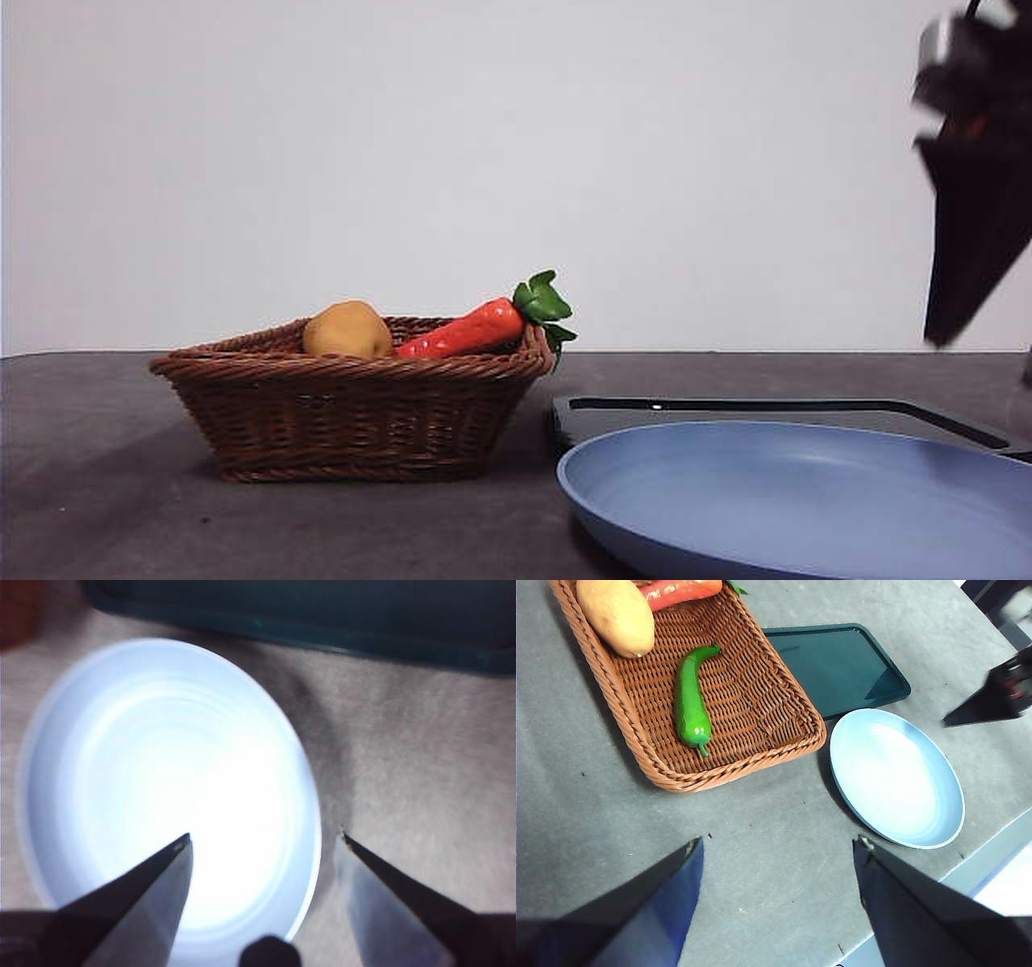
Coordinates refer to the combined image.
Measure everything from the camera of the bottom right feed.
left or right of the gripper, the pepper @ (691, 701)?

left

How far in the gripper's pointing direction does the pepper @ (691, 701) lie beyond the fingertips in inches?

9.8

